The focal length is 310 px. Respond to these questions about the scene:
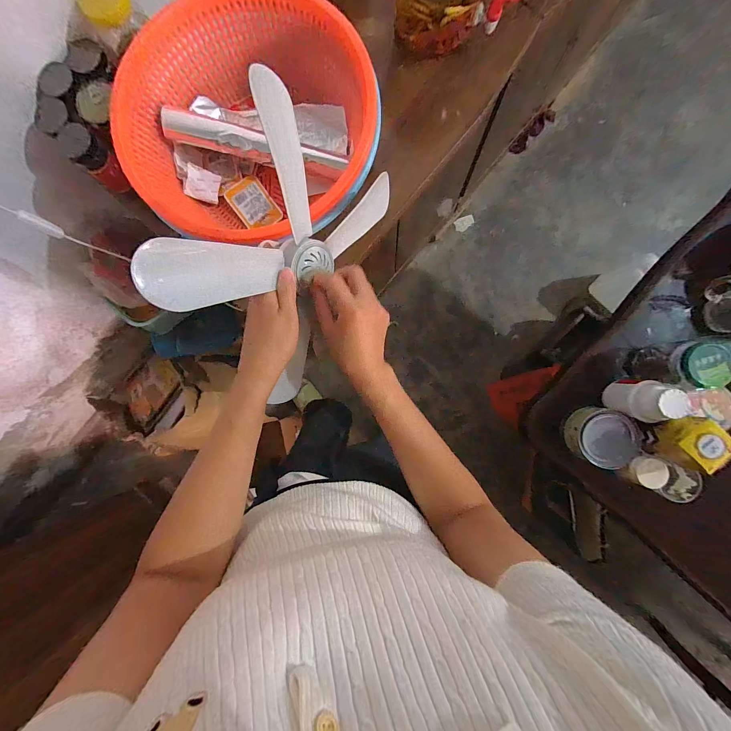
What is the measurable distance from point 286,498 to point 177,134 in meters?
0.588

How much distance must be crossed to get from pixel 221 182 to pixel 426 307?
3.016 feet

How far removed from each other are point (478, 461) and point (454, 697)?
1.223 m

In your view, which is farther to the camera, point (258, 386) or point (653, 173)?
point (653, 173)

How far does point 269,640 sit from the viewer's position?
0.610 ft

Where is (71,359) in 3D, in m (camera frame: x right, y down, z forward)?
(-0.914, -0.019, 0.978)

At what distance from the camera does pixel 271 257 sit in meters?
0.347

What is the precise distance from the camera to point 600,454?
540mm

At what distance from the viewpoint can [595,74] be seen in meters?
1.256

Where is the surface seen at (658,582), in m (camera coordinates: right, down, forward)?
(0.979, 0.724, 1.053)

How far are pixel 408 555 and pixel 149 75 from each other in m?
0.741

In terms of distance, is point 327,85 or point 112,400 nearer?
point 327,85

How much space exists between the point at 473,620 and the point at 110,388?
1.424 metres

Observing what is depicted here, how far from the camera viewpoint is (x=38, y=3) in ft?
1.566

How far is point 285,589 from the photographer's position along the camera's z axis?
217 millimetres

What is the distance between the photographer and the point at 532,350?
50.21 inches

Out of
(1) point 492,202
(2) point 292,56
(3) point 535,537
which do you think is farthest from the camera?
(1) point 492,202

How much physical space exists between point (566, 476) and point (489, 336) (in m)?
0.588

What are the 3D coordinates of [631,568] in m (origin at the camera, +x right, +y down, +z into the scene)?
(0.939, 0.718, 1.114)

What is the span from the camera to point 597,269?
1.340m

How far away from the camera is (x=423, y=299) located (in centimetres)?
133.0

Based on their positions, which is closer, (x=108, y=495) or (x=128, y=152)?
(x=128, y=152)

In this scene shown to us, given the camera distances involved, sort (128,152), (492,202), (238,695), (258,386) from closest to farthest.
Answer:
(238,695), (258,386), (128,152), (492,202)
